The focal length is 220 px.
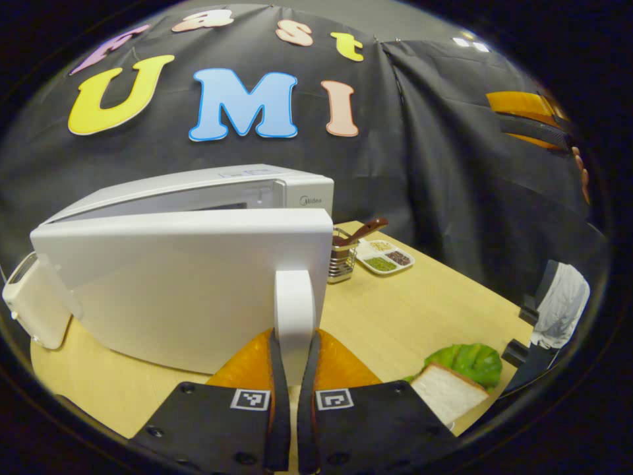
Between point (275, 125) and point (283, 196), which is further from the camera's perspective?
point (275, 125)

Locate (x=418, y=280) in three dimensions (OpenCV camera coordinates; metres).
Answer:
(0.264, 0.121, 0.488)

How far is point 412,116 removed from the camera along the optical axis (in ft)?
2.633

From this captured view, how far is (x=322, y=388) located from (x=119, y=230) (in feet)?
0.562

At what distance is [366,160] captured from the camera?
34.07 inches

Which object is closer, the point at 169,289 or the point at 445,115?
the point at 169,289

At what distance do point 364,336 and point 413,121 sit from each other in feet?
3.436

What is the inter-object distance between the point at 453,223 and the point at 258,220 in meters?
1.009

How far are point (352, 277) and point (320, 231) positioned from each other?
0.391m

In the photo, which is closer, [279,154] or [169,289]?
[169,289]

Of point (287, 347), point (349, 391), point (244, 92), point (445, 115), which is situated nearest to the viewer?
point (349, 391)

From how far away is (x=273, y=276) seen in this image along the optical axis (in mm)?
141

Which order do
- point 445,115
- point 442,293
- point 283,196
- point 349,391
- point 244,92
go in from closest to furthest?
1. point 349,391
2. point 283,196
3. point 442,293
4. point 244,92
5. point 445,115

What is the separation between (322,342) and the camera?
0.370ft

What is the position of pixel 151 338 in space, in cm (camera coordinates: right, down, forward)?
(-17.4, 12.5, 14.9)

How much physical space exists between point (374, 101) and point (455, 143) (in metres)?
0.447

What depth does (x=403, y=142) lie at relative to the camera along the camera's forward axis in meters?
0.913

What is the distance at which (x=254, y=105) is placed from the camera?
0.542 metres

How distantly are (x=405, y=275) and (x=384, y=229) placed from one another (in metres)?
0.488

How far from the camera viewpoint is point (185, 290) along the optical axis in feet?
0.442

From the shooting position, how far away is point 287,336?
11.4 centimetres

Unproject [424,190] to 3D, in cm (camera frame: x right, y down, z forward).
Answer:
(52.6, -25.7, 90.4)

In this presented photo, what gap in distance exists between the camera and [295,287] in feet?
0.418
